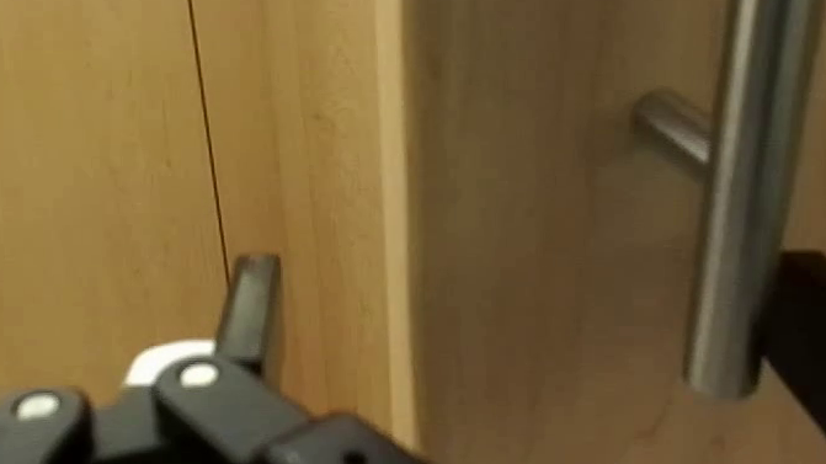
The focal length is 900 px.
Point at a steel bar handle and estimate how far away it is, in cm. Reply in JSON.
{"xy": [760, 120], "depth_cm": 12.1}
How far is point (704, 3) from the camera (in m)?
0.145
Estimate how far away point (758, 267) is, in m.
0.131
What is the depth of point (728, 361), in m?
0.139
